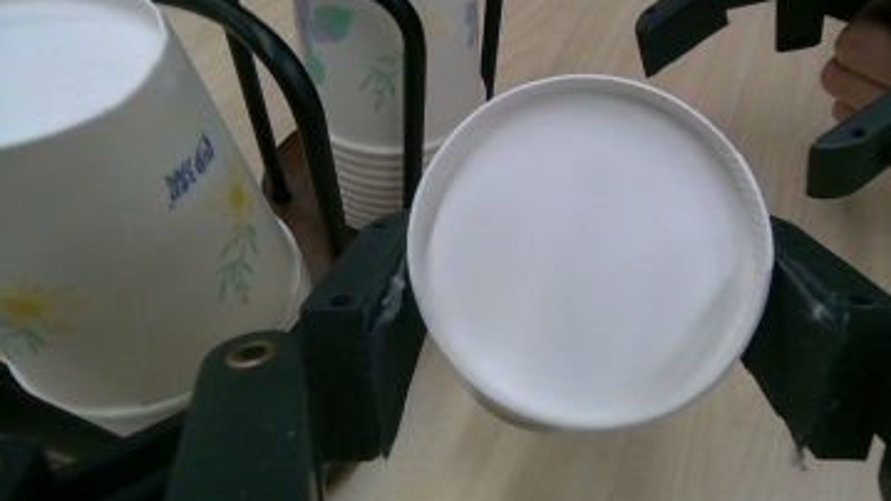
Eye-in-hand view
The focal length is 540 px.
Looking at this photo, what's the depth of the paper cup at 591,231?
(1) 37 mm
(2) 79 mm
2

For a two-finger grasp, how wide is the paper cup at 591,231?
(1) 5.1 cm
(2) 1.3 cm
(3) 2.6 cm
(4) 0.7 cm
1

